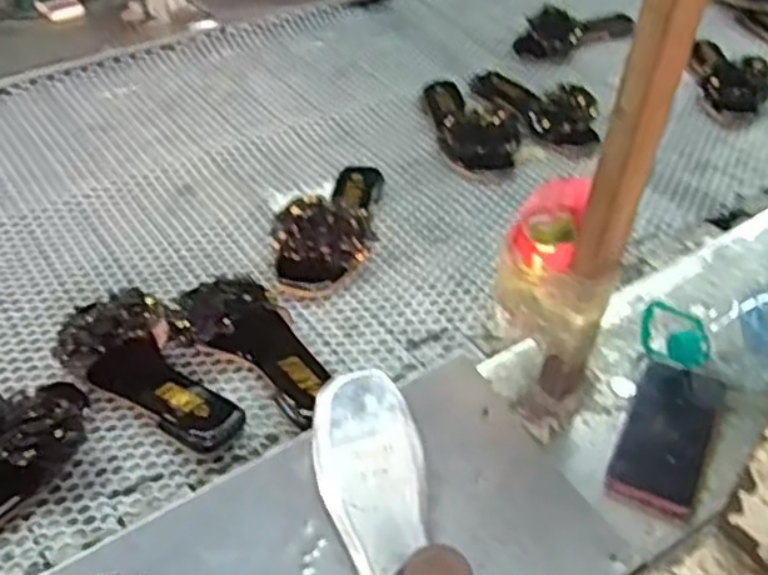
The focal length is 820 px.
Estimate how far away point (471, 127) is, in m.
1.149
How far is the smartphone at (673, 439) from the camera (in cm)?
75.2
